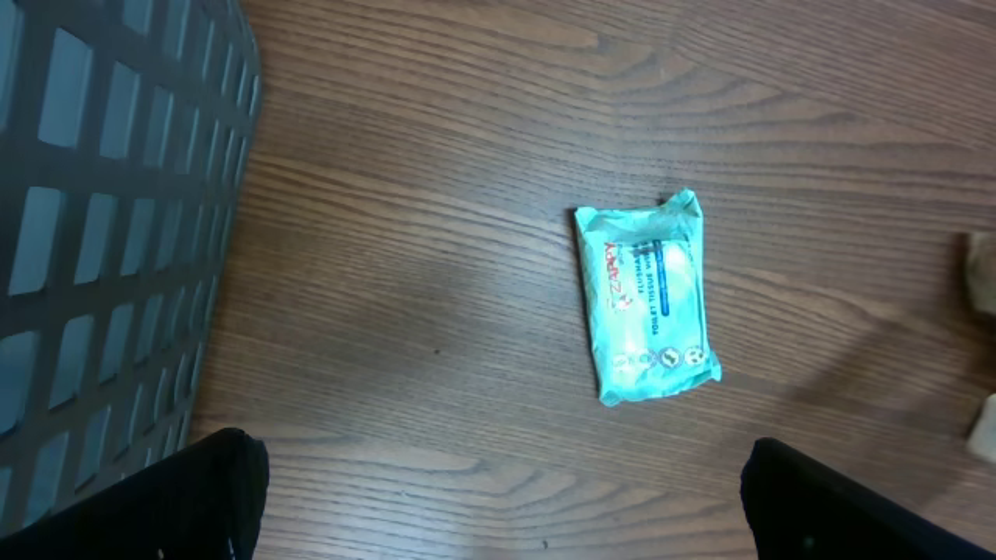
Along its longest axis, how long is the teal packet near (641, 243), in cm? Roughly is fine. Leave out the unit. 12
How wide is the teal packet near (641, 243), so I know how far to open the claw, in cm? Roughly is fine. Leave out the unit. 7
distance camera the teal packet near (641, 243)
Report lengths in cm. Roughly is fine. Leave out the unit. 31
